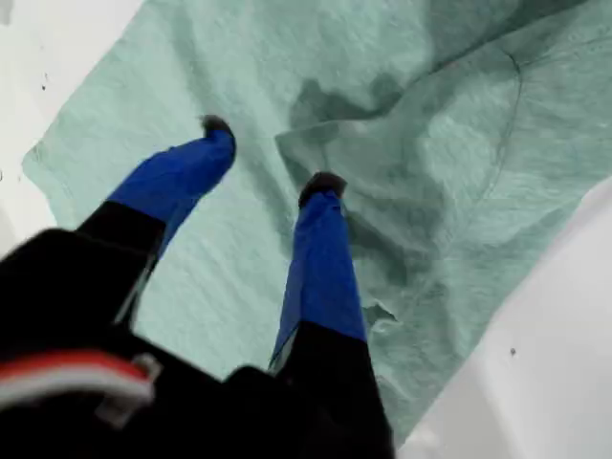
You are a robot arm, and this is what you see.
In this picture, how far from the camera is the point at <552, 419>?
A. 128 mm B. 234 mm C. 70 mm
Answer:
B.
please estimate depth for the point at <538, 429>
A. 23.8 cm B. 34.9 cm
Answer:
A.
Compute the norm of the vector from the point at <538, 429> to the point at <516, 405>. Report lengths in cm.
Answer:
1.5 cm.
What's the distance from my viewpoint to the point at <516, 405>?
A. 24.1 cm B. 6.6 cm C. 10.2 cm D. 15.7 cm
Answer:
A.
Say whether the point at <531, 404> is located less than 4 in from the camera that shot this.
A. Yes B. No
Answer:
B.
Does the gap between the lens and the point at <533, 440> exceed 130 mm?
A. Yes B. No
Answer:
A.
